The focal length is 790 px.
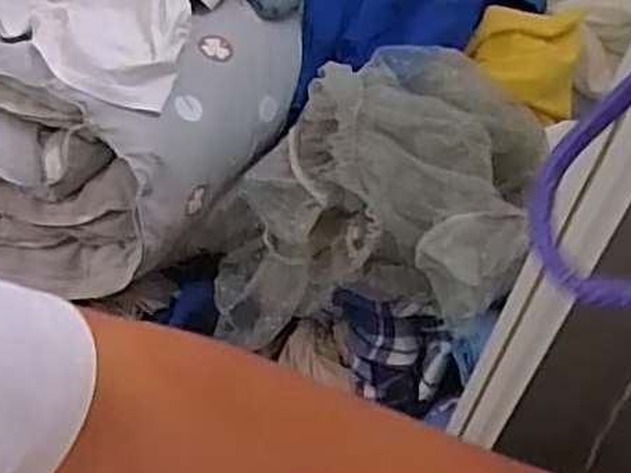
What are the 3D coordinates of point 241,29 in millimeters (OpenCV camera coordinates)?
(-90, -248, 928)

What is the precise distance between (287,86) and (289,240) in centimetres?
20.7

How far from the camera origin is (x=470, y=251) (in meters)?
0.764

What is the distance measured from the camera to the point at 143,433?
36.6 cm

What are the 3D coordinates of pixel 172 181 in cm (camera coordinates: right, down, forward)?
(-15.3, -5.9, 82.1)

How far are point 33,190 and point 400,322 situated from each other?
431 millimetres

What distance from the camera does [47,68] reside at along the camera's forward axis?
0.824 metres

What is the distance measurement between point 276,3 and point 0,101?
1.171ft

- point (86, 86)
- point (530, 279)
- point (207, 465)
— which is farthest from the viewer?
point (86, 86)

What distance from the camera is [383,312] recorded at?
86.4cm

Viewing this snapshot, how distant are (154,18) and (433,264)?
0.408 metres

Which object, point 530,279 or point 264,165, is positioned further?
point 264,165

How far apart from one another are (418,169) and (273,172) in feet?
0.533

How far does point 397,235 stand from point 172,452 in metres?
0.474

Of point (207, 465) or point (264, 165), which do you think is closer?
point (207, 465)

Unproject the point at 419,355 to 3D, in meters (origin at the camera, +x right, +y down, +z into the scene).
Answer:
(0.111, 0.130, 0.903)

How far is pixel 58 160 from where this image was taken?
2.771 ft

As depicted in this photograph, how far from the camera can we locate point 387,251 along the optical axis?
0.823 metres

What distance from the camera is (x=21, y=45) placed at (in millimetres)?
858

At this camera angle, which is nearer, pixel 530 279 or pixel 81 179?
pixel 530 279

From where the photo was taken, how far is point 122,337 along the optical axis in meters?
0.385

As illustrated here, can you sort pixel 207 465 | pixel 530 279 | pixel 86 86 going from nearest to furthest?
pixel 207 465
pixel 530 279
pixel 86 86

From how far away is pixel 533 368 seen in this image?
2.128 ft
